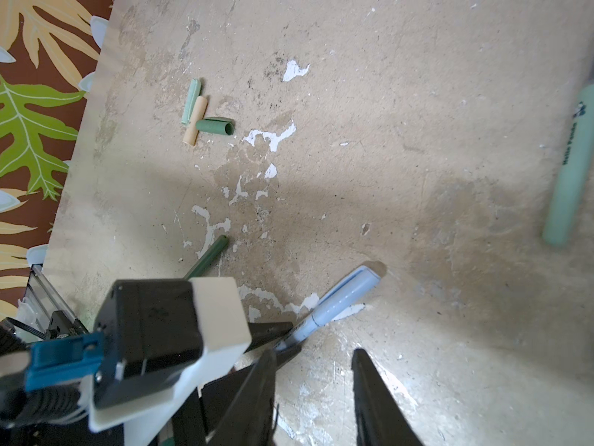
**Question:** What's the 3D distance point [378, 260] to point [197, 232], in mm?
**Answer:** about 211 millimetres

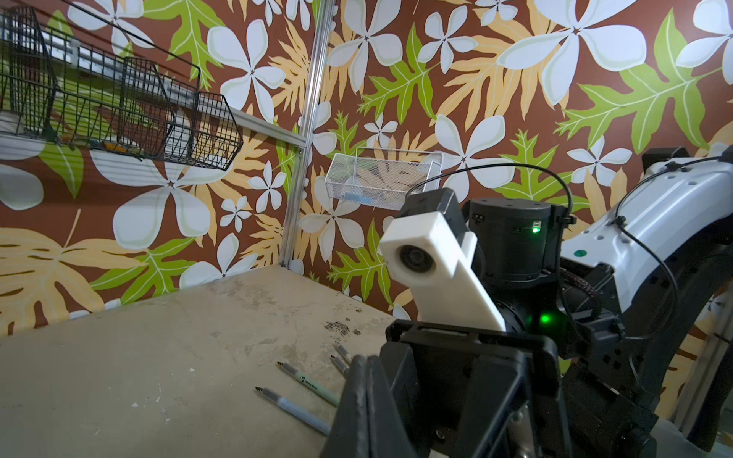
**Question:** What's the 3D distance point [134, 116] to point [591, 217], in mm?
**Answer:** about 903 millimetres

